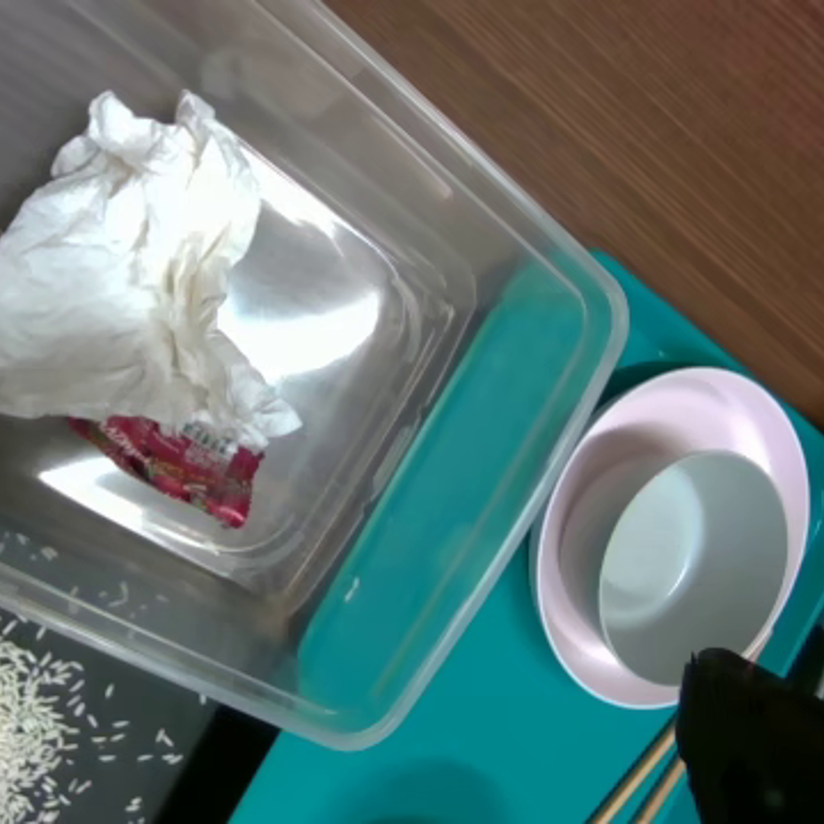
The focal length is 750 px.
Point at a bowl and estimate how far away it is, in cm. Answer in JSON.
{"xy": [699, 539], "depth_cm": 41.0}
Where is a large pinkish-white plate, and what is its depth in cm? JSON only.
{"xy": [699, 410], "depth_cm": 39.7}
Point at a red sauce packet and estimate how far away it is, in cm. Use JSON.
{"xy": [195, 468], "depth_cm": 28.1}
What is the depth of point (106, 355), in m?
0.26
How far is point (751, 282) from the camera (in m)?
0.42
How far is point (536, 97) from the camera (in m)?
0.35
